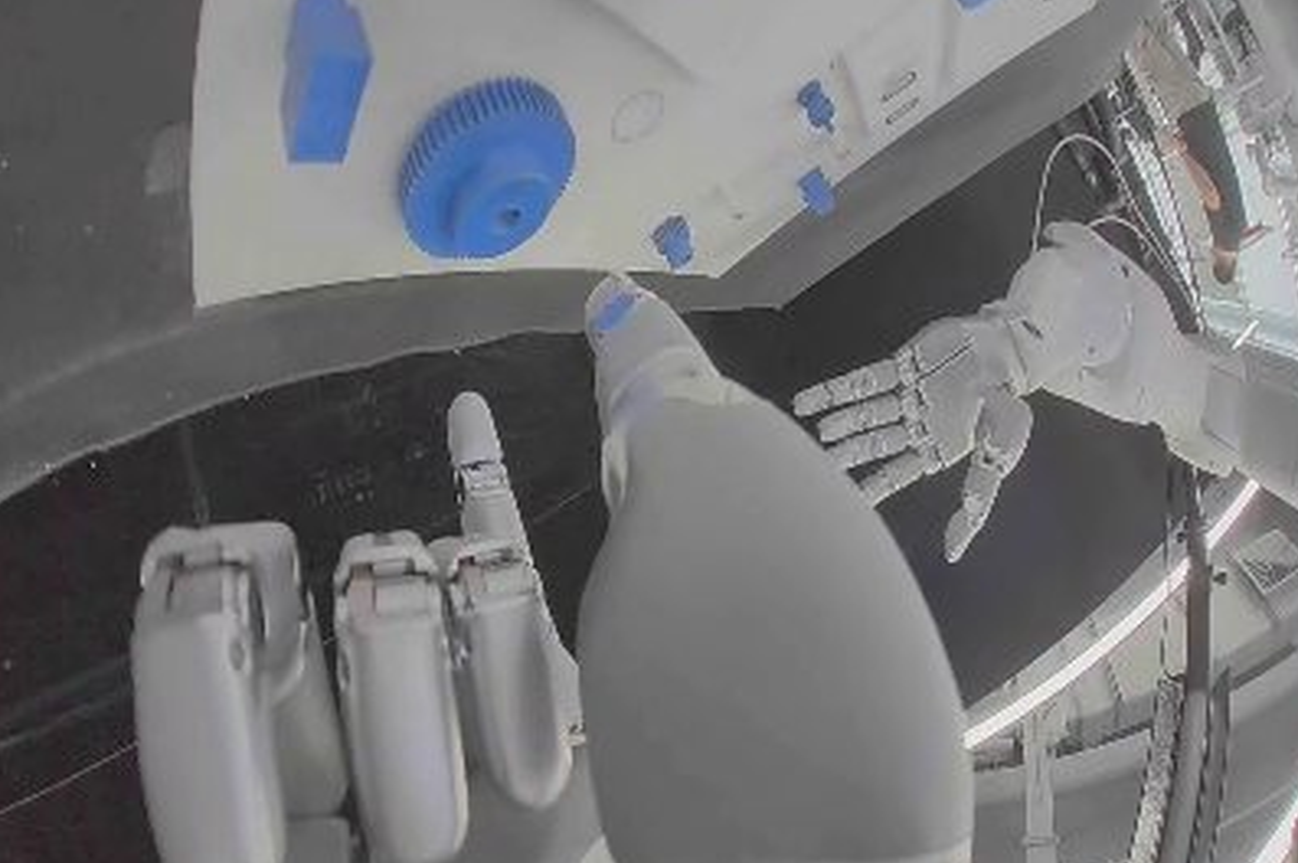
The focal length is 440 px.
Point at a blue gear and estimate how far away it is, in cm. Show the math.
Pixel: (482, 174)
Edge pixels: (487, 83), (487, 256)
Size in pixels = 256 − 83 = 173 px
Real size ≈ 4.7 cm
Distance = focal length × real size ÷ size in pixels = 440 × 4.7 ÷ 173 = 12.0 cm
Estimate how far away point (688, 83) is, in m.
0.140
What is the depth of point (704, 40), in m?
0.112
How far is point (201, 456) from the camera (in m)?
0.484
